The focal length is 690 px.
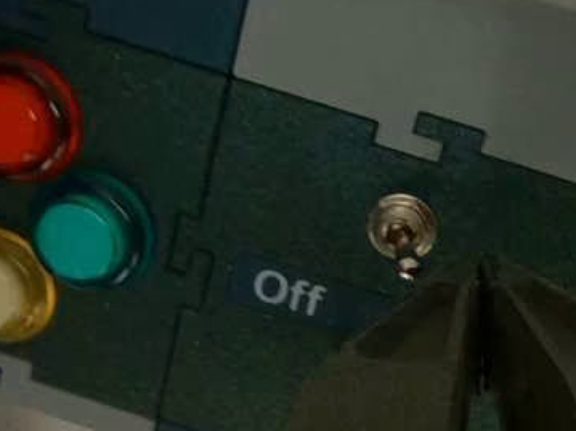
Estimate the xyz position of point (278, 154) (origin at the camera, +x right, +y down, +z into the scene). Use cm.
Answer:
(-0.2, -1.6, 17.6)

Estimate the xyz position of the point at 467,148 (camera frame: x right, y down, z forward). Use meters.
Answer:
(0.044, -0.016, 0.161)

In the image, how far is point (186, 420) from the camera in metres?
0.211

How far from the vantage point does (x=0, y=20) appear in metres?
0.187

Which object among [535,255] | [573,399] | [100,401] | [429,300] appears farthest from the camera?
[100,401]

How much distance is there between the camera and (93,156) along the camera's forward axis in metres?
0.191

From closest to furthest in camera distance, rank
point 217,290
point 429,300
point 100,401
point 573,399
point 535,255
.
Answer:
point 573,399, point 429,300, point 535,255, point 217,290, point 100,401

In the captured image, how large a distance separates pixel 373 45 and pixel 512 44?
3.3cm

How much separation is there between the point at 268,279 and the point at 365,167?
41mm

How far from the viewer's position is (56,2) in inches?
7.12

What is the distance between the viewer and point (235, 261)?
0.190 meters

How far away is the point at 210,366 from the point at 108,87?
80mm

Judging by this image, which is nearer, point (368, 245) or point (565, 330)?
point (565, 330)

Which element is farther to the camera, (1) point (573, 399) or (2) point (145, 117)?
(2) point (145, 117)

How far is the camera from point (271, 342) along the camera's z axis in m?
0.194

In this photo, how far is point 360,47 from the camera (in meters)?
0.162

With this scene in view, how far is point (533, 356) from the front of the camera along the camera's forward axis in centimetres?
8.9

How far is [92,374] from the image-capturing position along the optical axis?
0.703ft

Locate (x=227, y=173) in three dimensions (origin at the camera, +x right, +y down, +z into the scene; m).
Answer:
(-0.015, -0.011, 0.182)

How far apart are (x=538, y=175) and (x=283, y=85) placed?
0.066 m

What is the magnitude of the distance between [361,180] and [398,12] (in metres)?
0.043

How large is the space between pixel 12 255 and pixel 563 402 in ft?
0.542

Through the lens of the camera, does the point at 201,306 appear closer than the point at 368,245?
No
